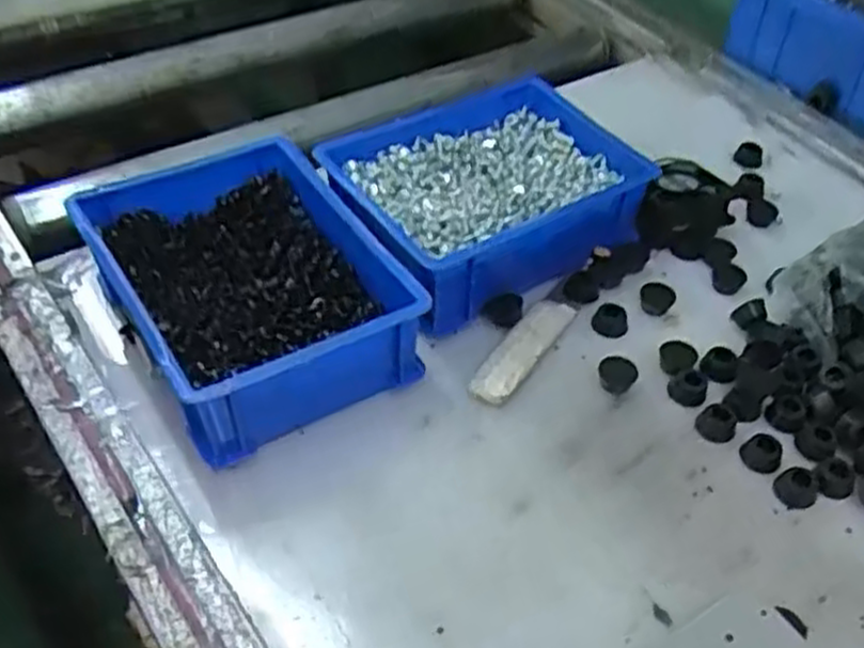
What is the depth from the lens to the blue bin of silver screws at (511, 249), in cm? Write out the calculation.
Edge pixels: (314, 152), (655, 175)
True size across the view ≈ 24.5 cm
Size in pixels = √((655 - 314)² + (175 - 152)²) = 342 px
Focal length ≈ 810 px
Depth = focal length · true size / size in pixels = 810 · 24.5 / 342 = 58.0 cm
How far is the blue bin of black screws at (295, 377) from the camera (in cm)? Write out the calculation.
Edge pixels: (200, 160), (326, 417)
True size across the view ≈ 17.8 cm
Size in pixels = √((326 - 200)² + (417 - 160)²) = 286 px
Depth = focal length · true size / size in pixels = 810 · 17.8 / 286 = 50.4 cm
